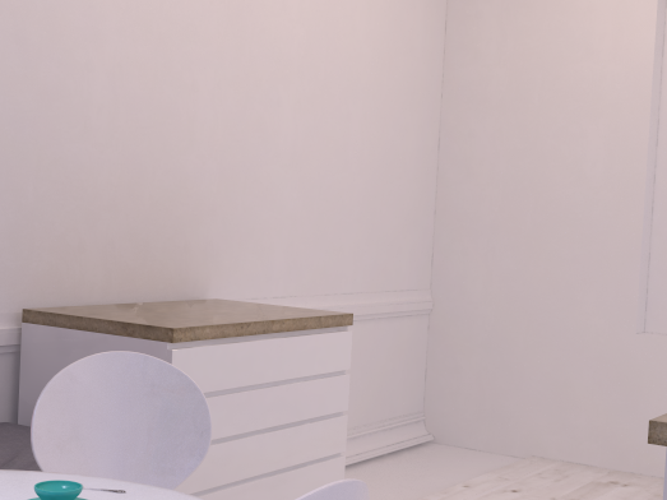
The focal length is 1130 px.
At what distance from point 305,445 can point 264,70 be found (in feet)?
5.57

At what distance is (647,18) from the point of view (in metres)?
5.65

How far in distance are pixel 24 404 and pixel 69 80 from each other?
1.12m

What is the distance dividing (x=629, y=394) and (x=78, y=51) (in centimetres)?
327

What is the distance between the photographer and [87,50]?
13.0 ft

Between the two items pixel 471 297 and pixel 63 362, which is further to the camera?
pixel 471 297

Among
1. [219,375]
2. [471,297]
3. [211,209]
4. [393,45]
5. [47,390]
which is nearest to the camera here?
[47,390]

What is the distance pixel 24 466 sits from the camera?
3034 millimetres

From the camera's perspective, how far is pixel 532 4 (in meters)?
5.97

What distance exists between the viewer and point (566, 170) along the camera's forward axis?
5860 millimetres

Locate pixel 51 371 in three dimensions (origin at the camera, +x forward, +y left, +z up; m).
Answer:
(3.64, 0.91, -0.40)

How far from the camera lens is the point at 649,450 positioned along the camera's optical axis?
18.5ft

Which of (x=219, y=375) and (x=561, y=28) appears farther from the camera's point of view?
(x=561, y=28)

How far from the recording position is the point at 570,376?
585 cm

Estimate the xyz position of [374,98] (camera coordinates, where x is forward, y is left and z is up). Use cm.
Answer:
(564, -20, 75)

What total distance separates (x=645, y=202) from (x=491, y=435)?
4.85 ft

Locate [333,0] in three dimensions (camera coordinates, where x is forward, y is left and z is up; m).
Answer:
(5.27, 0.00, 1.16)

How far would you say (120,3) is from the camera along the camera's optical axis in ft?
13.4

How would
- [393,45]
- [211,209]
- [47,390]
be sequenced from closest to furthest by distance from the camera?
[47,390]
[211,209]
[393,45]

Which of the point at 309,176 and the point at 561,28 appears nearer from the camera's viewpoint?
the point at 309,176

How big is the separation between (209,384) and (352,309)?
6.80 feet

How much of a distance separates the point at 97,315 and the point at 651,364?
3.09 m

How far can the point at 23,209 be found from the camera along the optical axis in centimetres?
375
